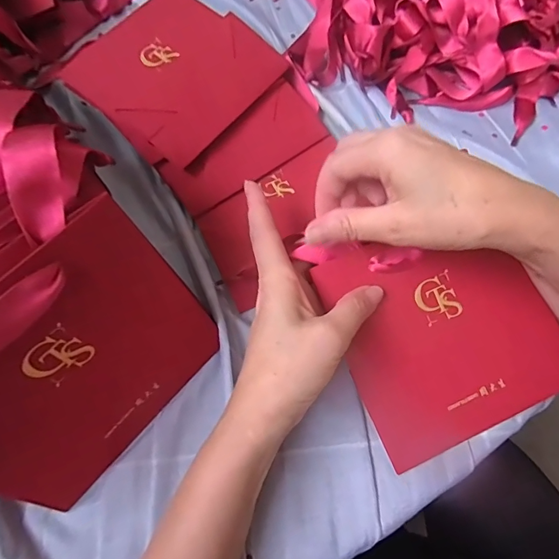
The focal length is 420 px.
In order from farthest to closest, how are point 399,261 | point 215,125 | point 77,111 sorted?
point 77,111
point 215,125
point 399,261

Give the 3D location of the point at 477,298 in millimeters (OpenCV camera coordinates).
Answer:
(130, 13, 265)

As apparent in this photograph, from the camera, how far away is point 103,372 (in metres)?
0.240

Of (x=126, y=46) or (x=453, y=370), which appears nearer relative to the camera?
(x=453, y=370)

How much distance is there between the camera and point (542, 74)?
0.374 metres

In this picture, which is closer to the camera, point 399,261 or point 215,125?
point 399,261

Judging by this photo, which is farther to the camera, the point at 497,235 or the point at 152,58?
the point at 152,58

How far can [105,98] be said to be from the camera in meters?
0.354

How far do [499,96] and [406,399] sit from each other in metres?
0.297

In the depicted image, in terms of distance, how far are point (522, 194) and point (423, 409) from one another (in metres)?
0.142

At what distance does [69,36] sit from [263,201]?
0.352 meters

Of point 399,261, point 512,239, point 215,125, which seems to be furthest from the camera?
point 215,125

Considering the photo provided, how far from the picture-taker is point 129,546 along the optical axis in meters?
0.248

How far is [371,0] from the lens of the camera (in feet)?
1.230

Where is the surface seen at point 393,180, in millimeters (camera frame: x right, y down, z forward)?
(61, -52, 219)

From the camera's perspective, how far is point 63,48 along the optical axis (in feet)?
1.496

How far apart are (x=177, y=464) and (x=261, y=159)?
9.68 inches

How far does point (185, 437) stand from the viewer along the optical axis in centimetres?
27.1

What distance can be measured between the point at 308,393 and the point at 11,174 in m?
0.166

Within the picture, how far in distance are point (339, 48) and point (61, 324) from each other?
35.6 cm

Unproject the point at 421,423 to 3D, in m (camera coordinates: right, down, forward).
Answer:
(0.091, 0.092, 0.260)

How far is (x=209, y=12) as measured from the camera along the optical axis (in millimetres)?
382

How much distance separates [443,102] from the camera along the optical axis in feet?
1.268
